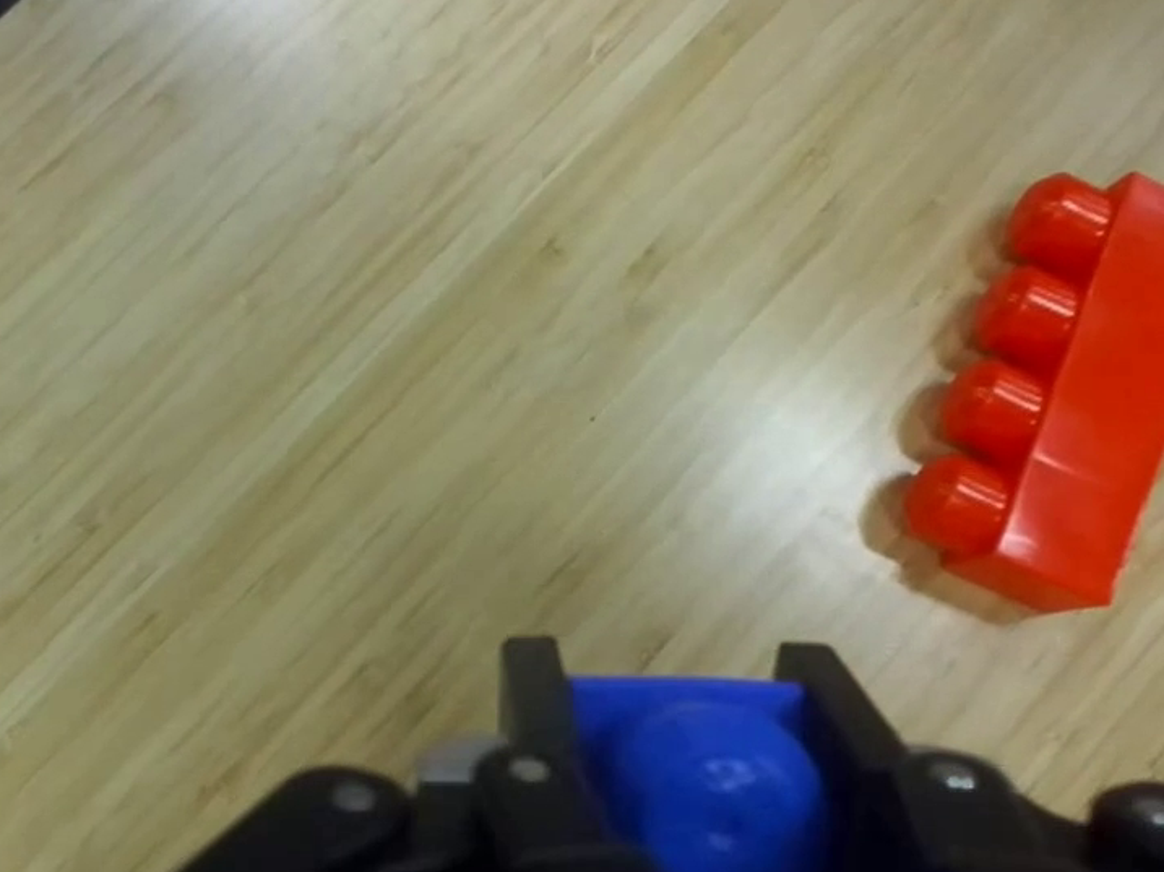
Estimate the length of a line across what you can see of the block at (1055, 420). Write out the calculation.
True size ≈ 12.9 cm
Edges: (993, 590), (1145, 177)
Size in the image = sqrt((1145 - 993)^2 + (590 - 177)^2) = 440 px
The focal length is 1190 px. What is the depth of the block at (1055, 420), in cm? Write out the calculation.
Depth = focal length * true size / size in the image = 1190 * 12.9 / 440 = 34.9 cm
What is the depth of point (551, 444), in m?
0.36
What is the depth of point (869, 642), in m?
0.36
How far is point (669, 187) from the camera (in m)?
0.37
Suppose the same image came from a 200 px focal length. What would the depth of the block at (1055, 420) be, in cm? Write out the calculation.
Depth = focal length * true size / size in the image = 200 * 12.9 / 440 = 5.9 cm
